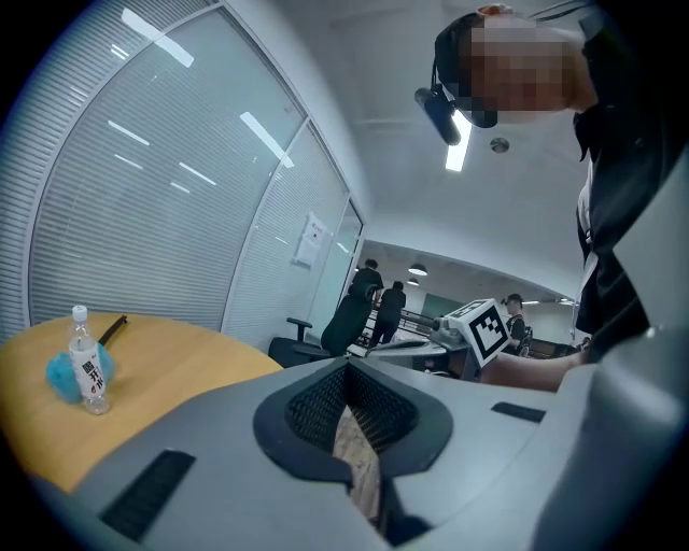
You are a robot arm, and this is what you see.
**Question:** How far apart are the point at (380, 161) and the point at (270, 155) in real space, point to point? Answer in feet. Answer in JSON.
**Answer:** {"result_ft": 6.8}

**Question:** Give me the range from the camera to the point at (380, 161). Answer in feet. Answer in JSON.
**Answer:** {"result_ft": 7.6}

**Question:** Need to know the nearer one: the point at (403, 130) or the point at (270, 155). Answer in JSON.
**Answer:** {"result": "point at (270, 155)"}

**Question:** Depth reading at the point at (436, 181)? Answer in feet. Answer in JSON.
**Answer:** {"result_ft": 7.5}

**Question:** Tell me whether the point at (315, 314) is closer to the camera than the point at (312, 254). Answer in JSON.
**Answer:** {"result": false}

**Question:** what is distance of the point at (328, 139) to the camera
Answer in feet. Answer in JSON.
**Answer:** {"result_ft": 4.4}

